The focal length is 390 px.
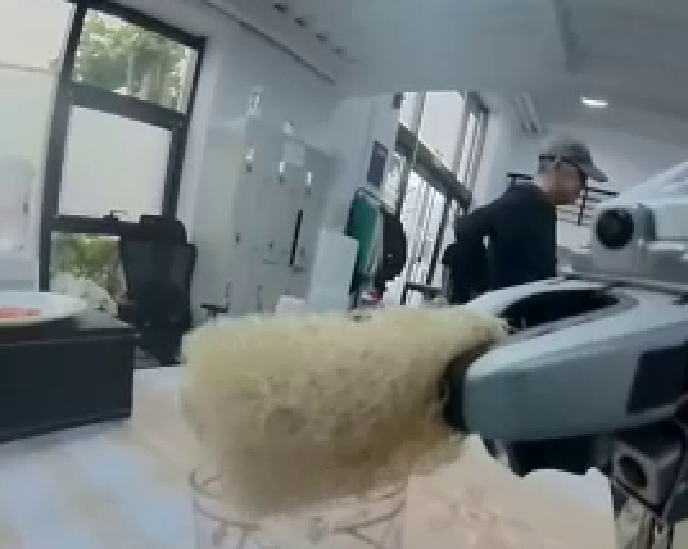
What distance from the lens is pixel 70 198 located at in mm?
2267

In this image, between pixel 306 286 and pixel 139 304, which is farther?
pixel 306 286

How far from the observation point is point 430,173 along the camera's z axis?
16.144 feet

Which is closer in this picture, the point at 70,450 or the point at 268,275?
the point at 70,450

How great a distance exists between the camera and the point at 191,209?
8.970 ft

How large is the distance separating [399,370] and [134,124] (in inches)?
121.02

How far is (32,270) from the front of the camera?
5.392ft

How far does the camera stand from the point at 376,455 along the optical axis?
0.286ft

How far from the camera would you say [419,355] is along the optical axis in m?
0.10

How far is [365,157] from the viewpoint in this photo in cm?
397.5

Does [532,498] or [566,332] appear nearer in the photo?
[566,332]

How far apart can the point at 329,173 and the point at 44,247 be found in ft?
6.84

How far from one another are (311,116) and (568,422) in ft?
11.87

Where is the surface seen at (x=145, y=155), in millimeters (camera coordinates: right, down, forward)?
(-1353, -919, 2671)

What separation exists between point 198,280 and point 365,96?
223.2 cm

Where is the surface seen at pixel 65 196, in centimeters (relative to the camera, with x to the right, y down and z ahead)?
(-171.9, -62.3, 223.8)

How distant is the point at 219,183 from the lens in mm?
2586
